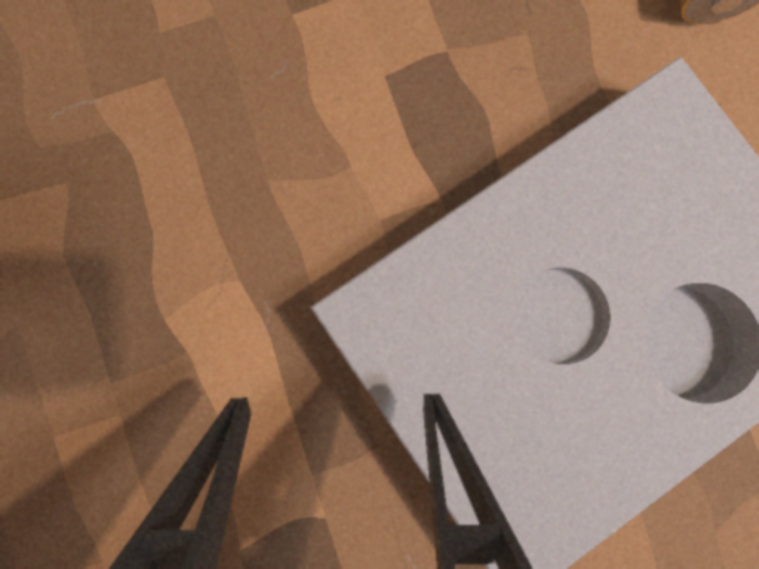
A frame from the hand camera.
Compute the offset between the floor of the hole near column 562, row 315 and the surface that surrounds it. About 0.4 cm.
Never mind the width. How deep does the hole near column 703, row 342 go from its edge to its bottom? About 0.9 cm.
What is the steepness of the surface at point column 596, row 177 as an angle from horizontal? About 0 degrees.
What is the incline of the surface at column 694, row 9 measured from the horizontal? About 89 degrees.
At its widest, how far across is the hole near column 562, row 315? About 2.2 cm.
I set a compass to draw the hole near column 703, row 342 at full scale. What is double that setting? About 2.8 cm.
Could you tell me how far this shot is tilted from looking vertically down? About 6 degrees.
